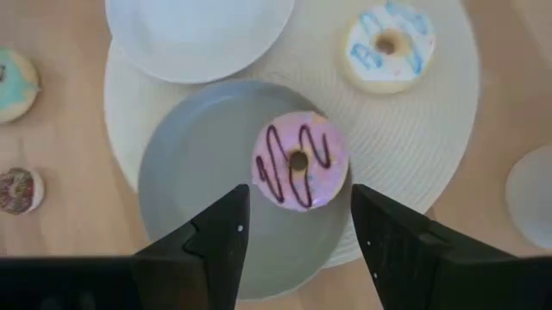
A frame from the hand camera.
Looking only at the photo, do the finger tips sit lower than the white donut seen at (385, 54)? Yes.
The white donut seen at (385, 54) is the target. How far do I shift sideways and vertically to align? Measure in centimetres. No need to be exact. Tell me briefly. Shift it 8 centimeters to the right and 5 centimeters up.
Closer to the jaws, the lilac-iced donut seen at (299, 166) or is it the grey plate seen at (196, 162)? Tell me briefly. It would be the lilac-iced donut.
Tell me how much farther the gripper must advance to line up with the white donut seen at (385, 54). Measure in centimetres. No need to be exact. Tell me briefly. About 16 centimeters, forward only.
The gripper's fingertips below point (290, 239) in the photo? No.
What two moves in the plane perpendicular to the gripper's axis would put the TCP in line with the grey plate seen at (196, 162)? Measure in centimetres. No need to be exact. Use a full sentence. It's 9 centimeters to the left and 4 centimeters down in the gripper's frame.
